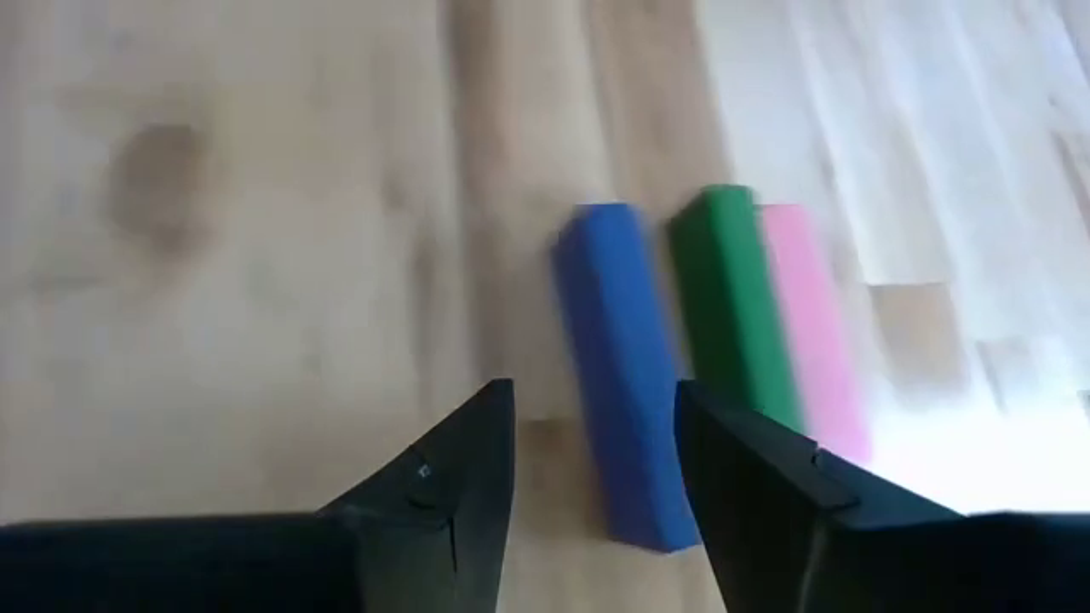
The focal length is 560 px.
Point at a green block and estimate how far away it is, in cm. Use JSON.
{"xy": [717, 239], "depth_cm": 13.5}
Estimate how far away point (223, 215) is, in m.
0.120
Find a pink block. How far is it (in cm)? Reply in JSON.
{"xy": [835, 416], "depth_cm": 14.6}
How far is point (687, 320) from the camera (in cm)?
14.7
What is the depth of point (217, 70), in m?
0.129
